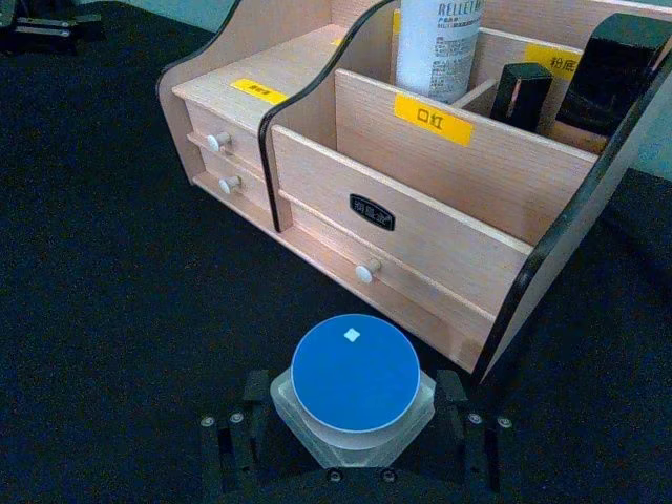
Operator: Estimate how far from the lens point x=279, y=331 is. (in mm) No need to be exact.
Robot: 251
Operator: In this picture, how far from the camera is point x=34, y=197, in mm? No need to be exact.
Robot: 350
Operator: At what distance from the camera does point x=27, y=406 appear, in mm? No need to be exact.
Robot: 224
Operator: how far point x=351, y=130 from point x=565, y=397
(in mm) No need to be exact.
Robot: 201
